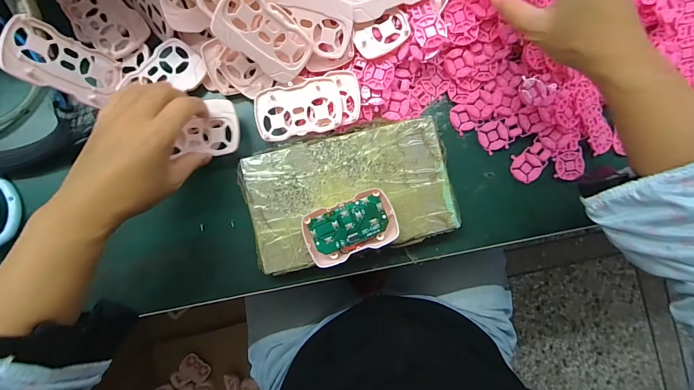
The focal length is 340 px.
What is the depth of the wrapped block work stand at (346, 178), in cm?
34.5
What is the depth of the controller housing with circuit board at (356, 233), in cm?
32.7
